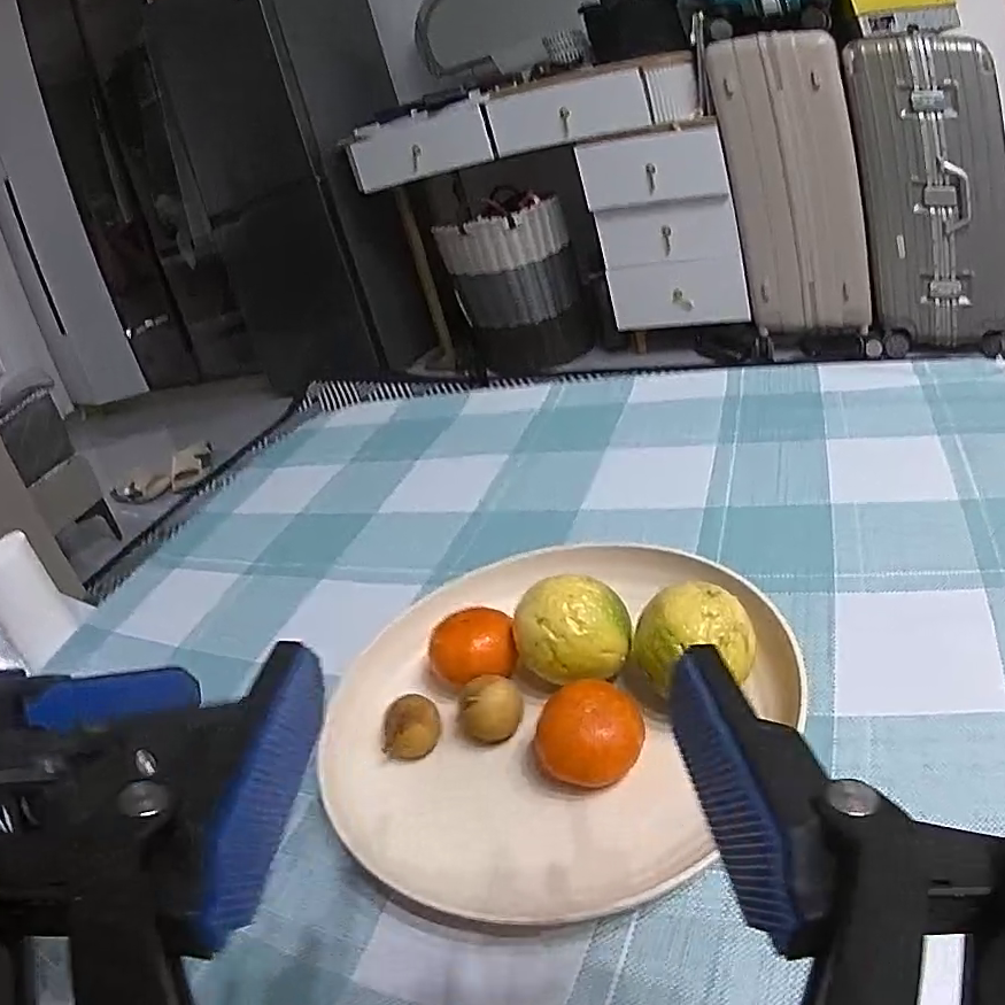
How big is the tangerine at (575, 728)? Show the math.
Actual size ≈ 3.9 cm
Edge pixels: (538, 716), (640, 750)
Size in the image = √((640 − 538)² + (750 − 716)²) = 108 px
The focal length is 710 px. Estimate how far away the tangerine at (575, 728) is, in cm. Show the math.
Depth = focal length × actual size / size in the image = 710 × 3.9 / 108 = 25.6 cm
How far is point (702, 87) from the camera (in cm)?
140.0
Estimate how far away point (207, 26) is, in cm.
167.6
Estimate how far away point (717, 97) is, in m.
1.34
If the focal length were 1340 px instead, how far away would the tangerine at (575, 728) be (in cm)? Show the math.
Depth = focal length × actual size / size in the image = 1340 × 3.9 / 108 = 48.4 cm
